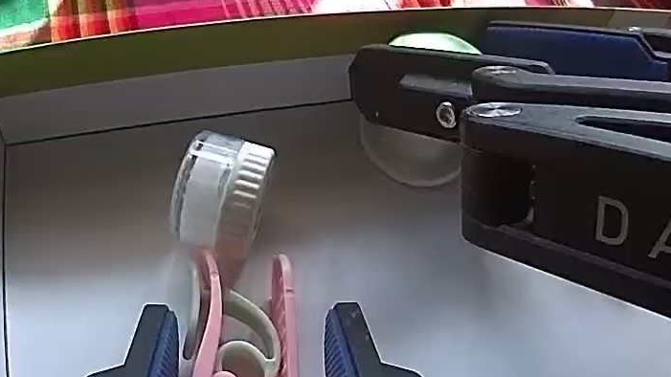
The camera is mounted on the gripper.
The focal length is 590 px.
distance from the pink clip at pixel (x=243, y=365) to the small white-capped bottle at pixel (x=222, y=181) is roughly 3.9 centimeters
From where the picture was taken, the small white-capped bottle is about 12.7 centimeters away.
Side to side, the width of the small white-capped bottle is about 2.0 centimeters.
